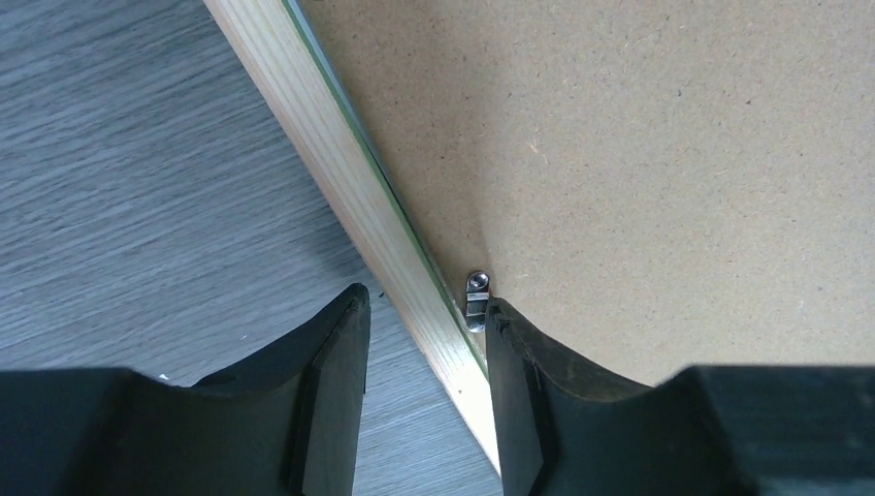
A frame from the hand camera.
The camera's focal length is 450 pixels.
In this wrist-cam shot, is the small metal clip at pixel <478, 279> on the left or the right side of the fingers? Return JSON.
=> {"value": "right"}
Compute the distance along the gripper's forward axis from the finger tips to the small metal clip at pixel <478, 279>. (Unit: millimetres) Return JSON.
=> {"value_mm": 8}
